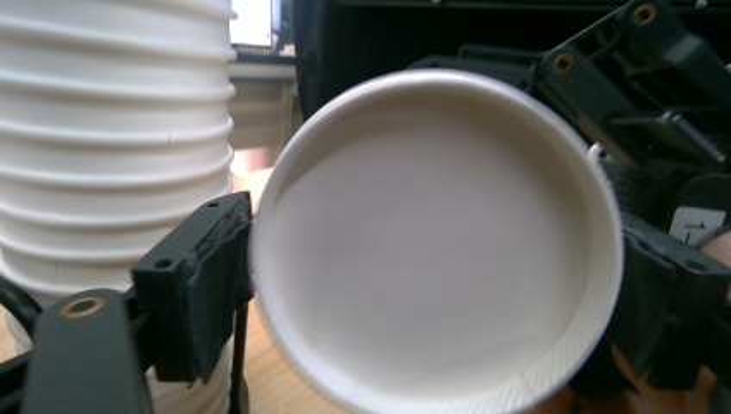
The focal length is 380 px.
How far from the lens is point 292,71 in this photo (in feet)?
6.324

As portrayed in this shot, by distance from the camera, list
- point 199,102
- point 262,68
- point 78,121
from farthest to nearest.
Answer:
point 262,68
point 199,102
point 78,121

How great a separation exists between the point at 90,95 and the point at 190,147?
33mm

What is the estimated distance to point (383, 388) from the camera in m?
0.079

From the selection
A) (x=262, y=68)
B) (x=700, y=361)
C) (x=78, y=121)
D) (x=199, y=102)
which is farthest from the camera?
(x=262, y=68)

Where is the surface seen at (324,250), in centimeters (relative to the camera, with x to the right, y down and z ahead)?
(-0.8, 0.9, 8.0)

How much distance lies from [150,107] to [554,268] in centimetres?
12.5

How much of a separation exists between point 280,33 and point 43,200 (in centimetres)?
216.9

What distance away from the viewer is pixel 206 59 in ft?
0.428

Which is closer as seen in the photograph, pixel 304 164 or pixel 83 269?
pixel 304 164

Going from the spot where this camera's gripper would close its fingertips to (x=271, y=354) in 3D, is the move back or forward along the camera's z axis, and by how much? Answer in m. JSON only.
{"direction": "forward", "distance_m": 0.167}

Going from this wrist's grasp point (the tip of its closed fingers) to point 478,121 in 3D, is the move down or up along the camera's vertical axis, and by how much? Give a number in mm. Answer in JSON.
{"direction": "up", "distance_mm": 19}

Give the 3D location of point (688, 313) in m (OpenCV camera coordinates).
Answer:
(0.056, 0.018, 0.065)

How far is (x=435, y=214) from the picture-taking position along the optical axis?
0.078 metres

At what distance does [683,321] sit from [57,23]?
162 millimetres

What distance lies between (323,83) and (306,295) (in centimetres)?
165.1

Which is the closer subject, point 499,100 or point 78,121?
point 499,100

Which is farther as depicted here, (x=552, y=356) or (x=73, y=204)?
(x=73, y=204)

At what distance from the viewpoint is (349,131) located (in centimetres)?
7.6

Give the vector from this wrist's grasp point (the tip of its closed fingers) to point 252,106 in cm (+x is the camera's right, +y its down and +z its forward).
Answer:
(-56.5, -50.0, 173.4)

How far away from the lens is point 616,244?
71mm

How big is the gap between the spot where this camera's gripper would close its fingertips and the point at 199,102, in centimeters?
8.2

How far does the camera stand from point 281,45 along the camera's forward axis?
2.058m

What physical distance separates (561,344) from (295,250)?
58mm

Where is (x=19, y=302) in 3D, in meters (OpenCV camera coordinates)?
(-0.117, 0.033, 0.126)

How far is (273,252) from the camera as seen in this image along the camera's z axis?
0.260ft

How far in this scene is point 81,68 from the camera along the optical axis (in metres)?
0.108
